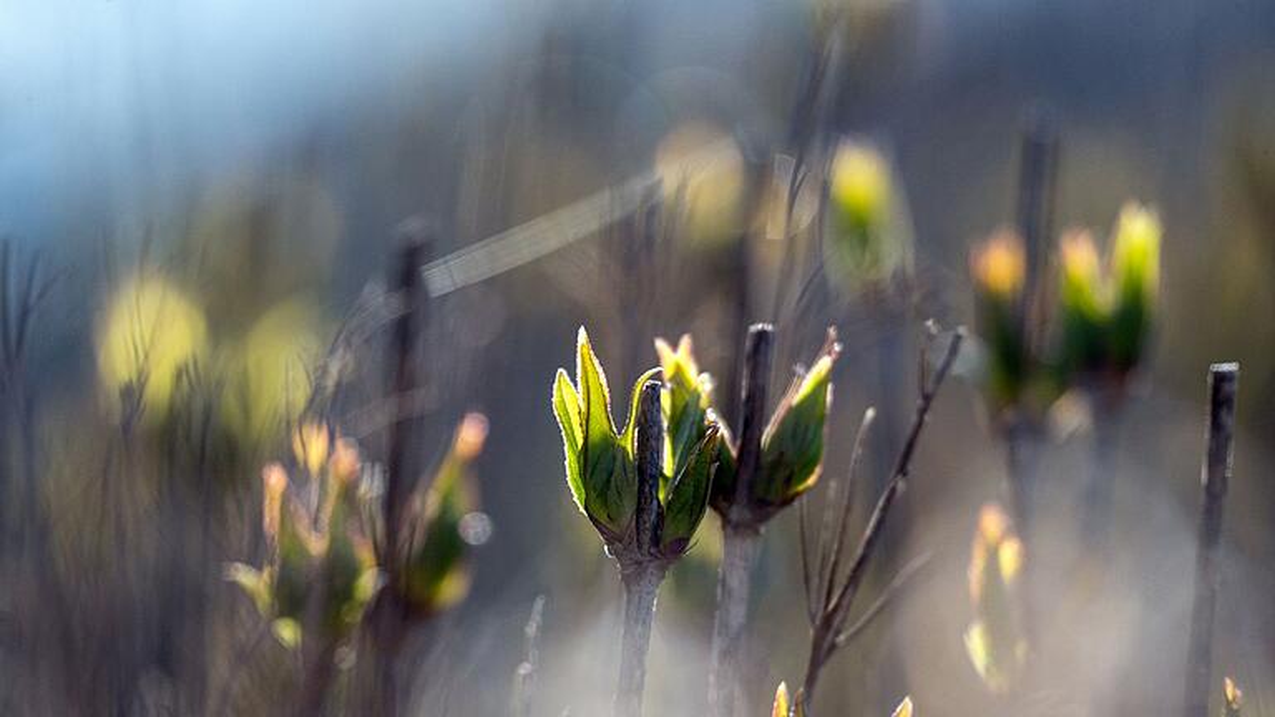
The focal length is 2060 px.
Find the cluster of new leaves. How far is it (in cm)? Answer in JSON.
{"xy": [347, 530], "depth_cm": 28.0}
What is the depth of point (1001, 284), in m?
0.339
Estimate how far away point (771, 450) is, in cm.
23.2
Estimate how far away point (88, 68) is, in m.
0.361
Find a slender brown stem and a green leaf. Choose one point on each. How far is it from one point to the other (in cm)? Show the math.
Slender brown stem: at (870, 541), depth ≈ 23.4 cm
Green leaf: at (601, 450), depth ≈ 22.0 cm
Difference in the image plane ≈ 3.2 cm
Depth difference = 23.4 − 22.0 = 1.4 cm
Straight-line distance = √(difference in the image plane² + depth difference²) = √(3.2² + 1.4²) = 3.5 cm
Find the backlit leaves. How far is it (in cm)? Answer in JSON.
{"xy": [995, 601], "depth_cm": 29.6}
